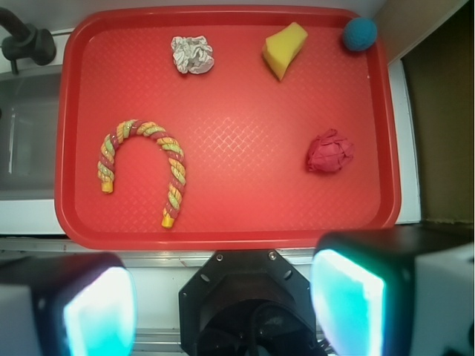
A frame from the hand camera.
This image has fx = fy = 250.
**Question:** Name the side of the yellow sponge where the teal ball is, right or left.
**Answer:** right

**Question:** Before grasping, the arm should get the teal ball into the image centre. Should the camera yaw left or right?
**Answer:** right

